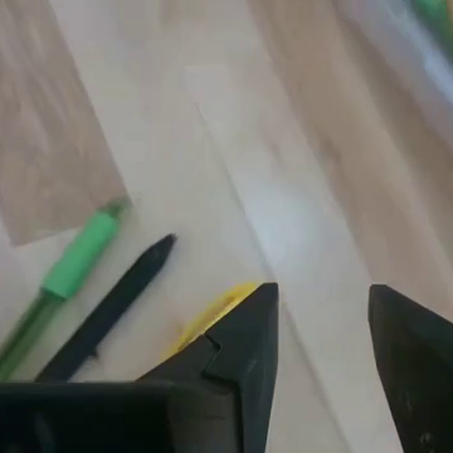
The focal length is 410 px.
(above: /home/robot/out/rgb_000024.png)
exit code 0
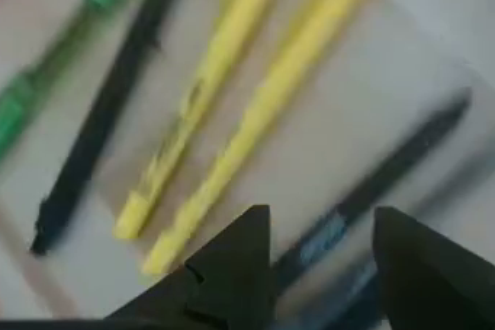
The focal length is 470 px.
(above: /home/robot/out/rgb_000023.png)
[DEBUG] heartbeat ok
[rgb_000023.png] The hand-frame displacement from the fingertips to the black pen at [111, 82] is 3.0 inches left, 0.6 inches up and 3.2 inches forward.
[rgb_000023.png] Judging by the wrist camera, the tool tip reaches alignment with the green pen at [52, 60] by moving up.
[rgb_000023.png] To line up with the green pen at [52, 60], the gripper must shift left.
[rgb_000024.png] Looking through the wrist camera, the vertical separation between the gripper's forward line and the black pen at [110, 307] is 1.0 inches down.
